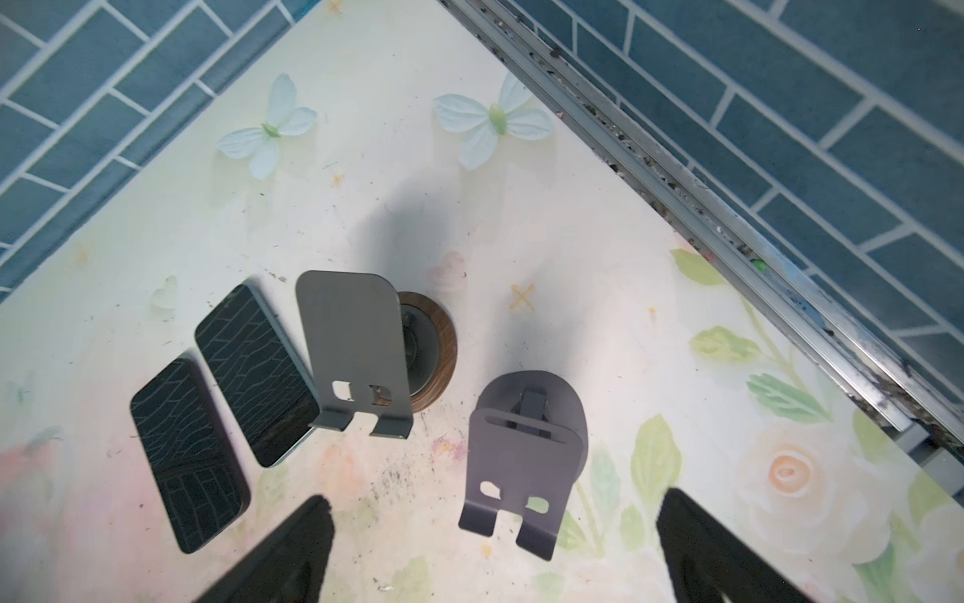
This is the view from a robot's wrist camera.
Q: Measure the grey stand at (527, 423) for me, longest side. (in cm)
A: 9.4
Q: How far should the jaws open to grab the grey stand at (527, 423)? (in cm)
A: 6.0
